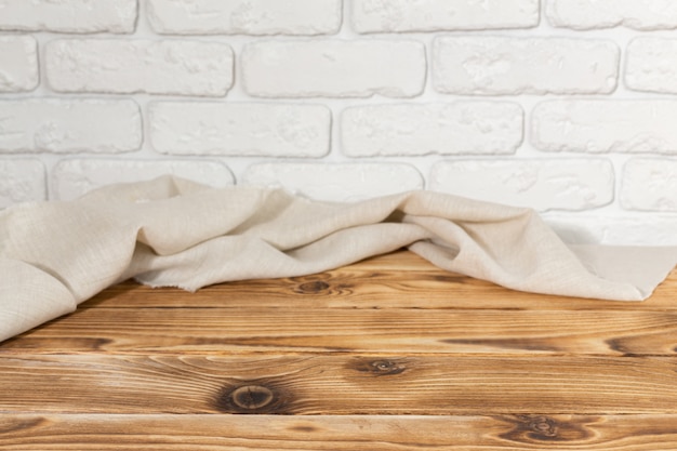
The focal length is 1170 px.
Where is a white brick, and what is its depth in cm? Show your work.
Position in the image: (523, 65)
Opposite edges: (433, 65), (616, 67)
Span in pixels = sqrt((616 - 433)^2 + (67 - 65)^2) = 183 px
Actual span: about 20.5 cm
Distance from the camera = focal length * actual span / span in pixels = 1170 * 20.5 / 183 = 131.1 cm
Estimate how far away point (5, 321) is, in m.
1.036
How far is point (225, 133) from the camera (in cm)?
133.4
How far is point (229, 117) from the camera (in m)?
1.329
